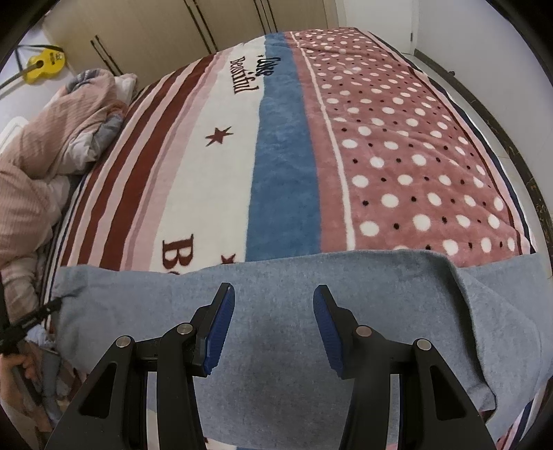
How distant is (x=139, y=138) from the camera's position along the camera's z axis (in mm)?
438

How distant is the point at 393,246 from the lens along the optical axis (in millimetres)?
184

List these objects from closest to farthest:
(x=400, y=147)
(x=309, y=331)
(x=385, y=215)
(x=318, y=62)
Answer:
(x=309, y=331), (x=385, y=215), (x=400, y=147), (x=318, y=62)

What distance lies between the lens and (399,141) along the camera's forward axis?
0.764ft

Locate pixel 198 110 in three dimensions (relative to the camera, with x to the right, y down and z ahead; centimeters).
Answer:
(-16.1, -27.5, 39.2)

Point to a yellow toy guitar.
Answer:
[43, 64]

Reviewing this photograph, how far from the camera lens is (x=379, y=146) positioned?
23.9cm

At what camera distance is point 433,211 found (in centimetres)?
18.2

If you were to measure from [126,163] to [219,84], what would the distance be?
0.302 metres

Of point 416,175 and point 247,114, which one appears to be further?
point 247,114

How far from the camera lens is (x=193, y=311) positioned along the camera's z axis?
0.201 meters

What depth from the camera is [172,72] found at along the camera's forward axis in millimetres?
663

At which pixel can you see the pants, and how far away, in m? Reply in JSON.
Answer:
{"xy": [277, 346], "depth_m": 0.167}

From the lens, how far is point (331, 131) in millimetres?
267

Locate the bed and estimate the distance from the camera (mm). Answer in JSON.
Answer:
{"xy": [397, 138], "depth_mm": 235}

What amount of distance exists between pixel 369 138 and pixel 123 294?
401 millimetres

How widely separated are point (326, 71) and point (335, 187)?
1.055 feet

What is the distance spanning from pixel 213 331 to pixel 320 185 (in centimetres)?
20.0

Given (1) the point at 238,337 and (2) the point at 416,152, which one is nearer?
(1) the point at 238,337

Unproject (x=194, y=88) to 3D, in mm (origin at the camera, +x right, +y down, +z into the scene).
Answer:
(-219, -417, 470)
